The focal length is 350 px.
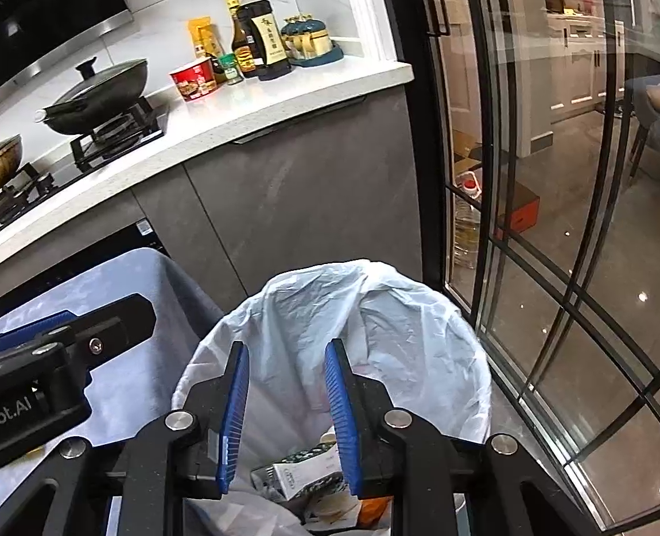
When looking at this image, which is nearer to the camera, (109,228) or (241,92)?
(109,228)

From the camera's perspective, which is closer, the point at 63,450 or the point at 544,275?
the point at 63,450

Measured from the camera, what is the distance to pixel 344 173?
789 mm

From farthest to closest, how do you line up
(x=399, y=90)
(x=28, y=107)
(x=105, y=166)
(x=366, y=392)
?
(x=28, y=107) > (x=399, y=90) > (x=105, y=166) > (x=366, y=392)

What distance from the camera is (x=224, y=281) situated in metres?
0.835

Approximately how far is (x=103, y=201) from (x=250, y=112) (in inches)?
13.68

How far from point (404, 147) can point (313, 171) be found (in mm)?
238

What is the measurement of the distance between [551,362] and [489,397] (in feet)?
2.239

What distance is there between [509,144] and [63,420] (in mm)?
745

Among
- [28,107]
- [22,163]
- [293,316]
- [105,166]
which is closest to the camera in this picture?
[293,316]

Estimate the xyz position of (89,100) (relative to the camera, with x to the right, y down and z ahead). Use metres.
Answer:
(-0.529, -0.383, 0.602)

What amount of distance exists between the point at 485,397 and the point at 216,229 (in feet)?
2.185

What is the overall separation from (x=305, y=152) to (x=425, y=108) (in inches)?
12.62

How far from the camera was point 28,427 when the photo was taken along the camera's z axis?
5.3cm

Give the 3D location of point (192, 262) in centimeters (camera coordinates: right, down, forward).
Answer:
(-31.4, -1.2, 77.4)

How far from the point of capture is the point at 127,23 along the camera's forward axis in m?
0.798

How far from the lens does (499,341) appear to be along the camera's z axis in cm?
93.7

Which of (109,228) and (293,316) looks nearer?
(293,316)

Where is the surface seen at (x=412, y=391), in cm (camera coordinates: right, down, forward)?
(10.1, 14.4, 39.7)

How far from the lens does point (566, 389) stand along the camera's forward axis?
68.3 cm

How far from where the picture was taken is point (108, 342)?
0.103 metres

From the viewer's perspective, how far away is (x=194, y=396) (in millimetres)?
86

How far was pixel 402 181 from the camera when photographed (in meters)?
0.865
